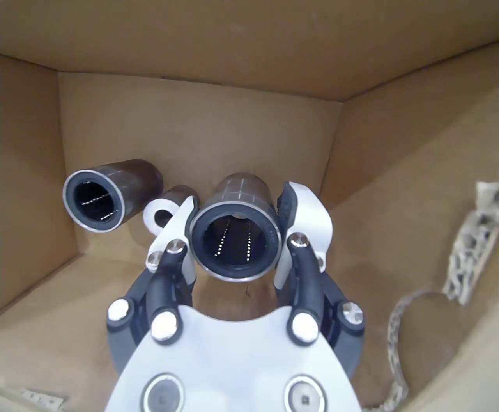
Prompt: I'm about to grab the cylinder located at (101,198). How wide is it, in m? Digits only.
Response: 0.050

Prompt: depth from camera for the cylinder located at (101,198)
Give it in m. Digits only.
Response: 0.164

